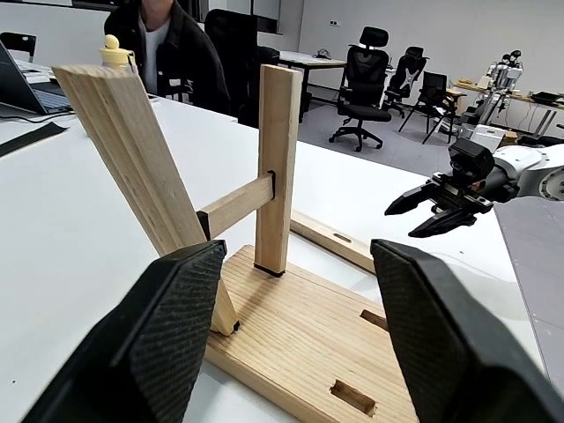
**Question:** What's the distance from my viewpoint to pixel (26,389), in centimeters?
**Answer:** 21.1 cm

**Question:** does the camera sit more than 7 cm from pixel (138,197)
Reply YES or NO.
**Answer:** YES

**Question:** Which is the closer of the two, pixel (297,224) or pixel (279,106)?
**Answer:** pixel (279,106)

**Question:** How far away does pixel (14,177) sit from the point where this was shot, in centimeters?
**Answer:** 44.6 cm

